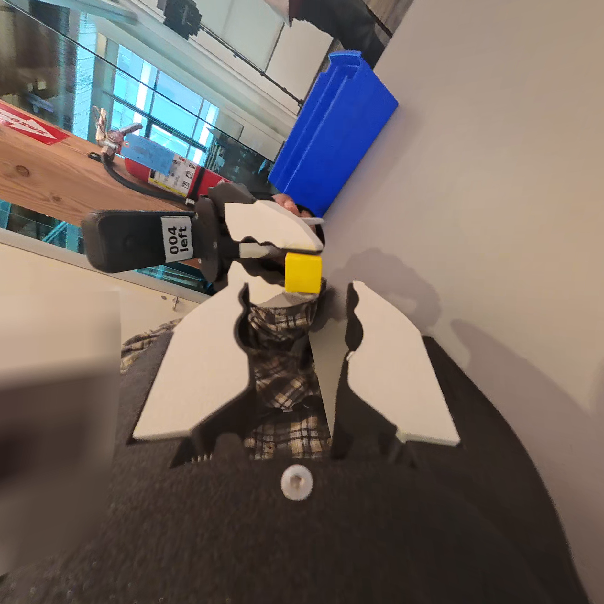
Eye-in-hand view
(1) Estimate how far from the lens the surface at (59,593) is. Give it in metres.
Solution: approx. 0.04 meters
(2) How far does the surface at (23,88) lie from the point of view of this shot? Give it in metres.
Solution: approx. 2.82 meters
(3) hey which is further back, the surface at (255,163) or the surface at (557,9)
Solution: the surface at (255,163)
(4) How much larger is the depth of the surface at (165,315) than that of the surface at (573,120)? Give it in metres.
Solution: approx. 2.04 meters
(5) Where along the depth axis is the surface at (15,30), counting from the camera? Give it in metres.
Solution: approx. 2.65 meters
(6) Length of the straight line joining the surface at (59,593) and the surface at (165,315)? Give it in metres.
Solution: approx. 2.51 meters
